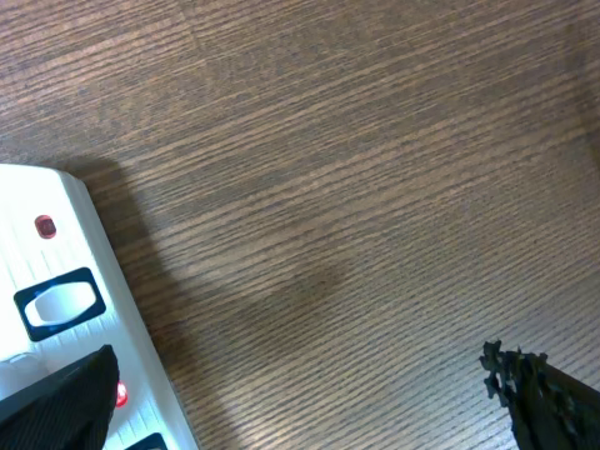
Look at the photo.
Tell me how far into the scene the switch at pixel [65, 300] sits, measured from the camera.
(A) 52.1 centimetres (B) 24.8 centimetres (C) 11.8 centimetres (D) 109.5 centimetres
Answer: (C)
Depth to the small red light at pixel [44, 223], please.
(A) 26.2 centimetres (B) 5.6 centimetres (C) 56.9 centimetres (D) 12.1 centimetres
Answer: (D)
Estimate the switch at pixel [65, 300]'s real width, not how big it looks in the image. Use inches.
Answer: 0.4 inches
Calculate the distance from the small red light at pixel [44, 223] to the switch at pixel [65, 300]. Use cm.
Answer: 2.5 centimetres
